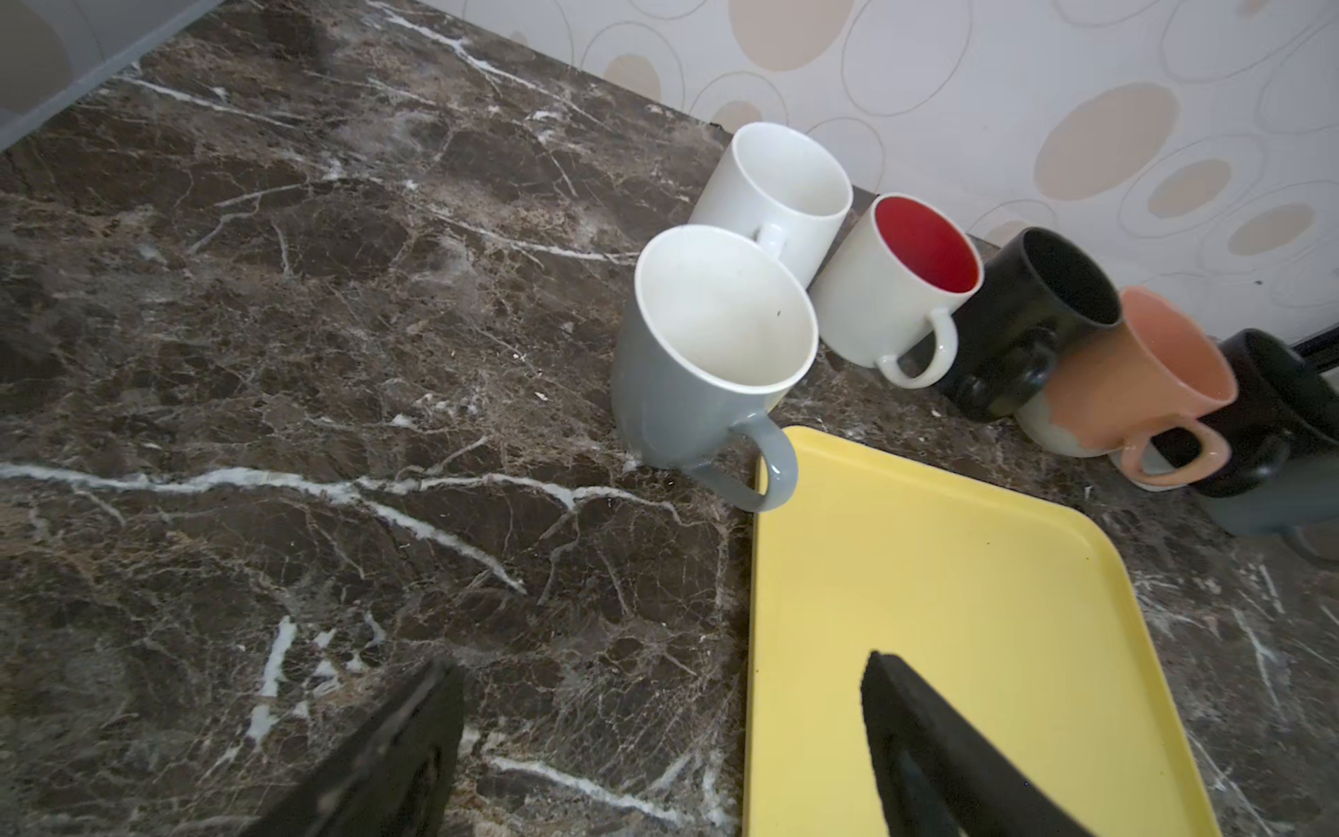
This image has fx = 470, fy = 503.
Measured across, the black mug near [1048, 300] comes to 0.067 m.
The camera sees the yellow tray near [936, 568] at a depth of 0.283 m.
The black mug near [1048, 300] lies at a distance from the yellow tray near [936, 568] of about 0.168 m.
